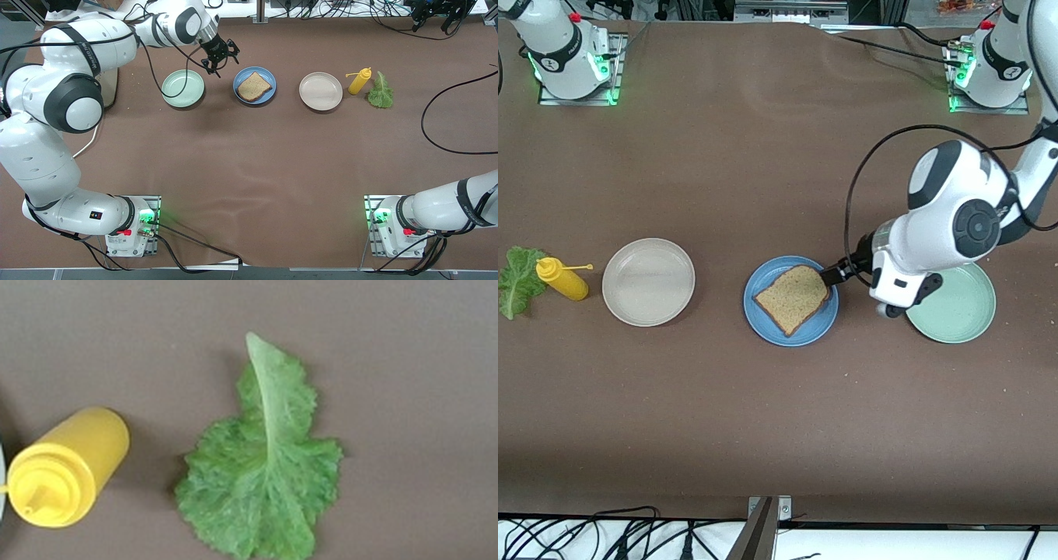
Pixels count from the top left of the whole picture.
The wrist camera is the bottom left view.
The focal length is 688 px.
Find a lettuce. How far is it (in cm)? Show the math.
Location: (263, 465)
Endpoints: (225, 553), (310, 386)
Size in the image = sqrt((310 - 225)**2 + (553 - 386)**2) = 187 px
Physical size ~ 14.0 cm
Distance from the camera = focal length * physical size / size in the image = 688 * 14.0 / 187 = 51.5 cm
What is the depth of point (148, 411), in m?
0.498
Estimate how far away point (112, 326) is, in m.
0.480
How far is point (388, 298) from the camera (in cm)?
47.6
